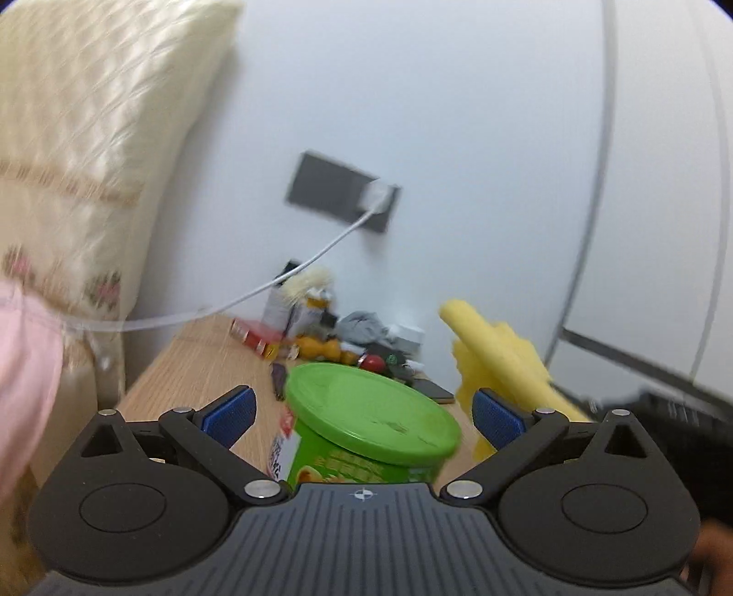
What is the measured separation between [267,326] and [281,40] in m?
0.467

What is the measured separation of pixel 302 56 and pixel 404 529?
60.5 centimetres

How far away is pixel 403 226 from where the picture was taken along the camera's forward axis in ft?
1.813

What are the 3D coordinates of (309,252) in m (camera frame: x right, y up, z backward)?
(-0.085, 0.084, -0.527)

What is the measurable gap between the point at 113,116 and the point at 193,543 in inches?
18.35

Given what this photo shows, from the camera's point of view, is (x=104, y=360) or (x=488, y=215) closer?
(x=104, y=360)

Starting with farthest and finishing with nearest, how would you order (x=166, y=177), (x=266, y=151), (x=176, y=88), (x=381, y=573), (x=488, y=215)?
(x=488, y=215) → (x=266, y=151) → (x=166, y=177) → (x=176, y=88) → (x=381, y=573)

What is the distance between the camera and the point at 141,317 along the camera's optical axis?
476 millimetres

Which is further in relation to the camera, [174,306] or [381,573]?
[174,306]

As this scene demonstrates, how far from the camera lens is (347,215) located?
524 millimetres

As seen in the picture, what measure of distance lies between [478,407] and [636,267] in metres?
0.659

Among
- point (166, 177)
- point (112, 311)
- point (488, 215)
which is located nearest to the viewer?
point (112, 311)

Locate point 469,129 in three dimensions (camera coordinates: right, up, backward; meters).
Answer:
(0.188, 0.317, -0.537)

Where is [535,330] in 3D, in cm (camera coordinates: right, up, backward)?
(36.3, -5.2, -66.4)

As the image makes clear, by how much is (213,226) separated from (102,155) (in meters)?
0.212

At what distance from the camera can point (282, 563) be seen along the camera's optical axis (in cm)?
4.0

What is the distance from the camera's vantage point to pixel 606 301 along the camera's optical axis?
589 mm

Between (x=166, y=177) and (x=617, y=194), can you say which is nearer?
(x=166, y=177)

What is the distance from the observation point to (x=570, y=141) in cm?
58.9

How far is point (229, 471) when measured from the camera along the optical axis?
6.5cm

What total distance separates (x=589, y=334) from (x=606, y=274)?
13.6 centimetres

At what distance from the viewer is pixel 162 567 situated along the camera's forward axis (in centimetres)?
3.4

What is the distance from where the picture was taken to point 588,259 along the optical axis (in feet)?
2.159
